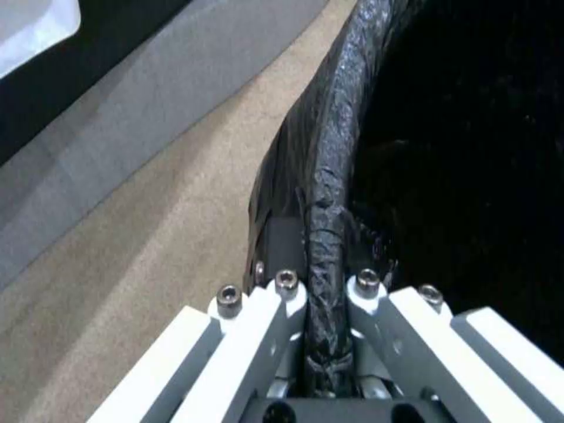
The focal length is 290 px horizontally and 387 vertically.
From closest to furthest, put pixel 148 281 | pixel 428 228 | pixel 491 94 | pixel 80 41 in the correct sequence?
pixel 491 94
pixel 428 228
pixel 80 41
pixel 148 281

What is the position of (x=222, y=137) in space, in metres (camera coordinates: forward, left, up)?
(0.593, 0.122, 0.113)

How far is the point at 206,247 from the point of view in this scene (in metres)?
0.487

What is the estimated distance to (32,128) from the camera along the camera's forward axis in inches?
11.93

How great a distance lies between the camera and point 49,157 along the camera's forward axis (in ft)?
1.240

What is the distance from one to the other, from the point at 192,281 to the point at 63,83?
259mm

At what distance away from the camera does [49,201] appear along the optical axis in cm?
41.2

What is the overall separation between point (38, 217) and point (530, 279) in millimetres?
573

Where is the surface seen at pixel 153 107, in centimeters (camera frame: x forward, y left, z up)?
(48.3, 21.9, 13.0)

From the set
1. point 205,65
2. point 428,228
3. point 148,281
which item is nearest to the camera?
point 428,228

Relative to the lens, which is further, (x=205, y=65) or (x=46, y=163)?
(x=205, y=65)

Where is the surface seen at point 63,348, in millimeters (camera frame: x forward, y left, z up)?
(398, 308, -146)

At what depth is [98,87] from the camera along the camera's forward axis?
0.386 m

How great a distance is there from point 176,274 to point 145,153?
7.29 inches

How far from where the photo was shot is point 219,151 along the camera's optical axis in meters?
0.577

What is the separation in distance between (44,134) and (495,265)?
0.502m

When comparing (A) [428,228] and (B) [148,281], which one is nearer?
(A) [428,228]

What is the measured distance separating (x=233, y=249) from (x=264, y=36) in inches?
14.60

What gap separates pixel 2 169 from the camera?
0.338 meters

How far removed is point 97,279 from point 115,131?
175mm

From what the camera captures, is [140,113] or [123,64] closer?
[123,64]

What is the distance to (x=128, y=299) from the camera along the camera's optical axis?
436 millimetres

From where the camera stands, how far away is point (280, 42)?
2.288ft
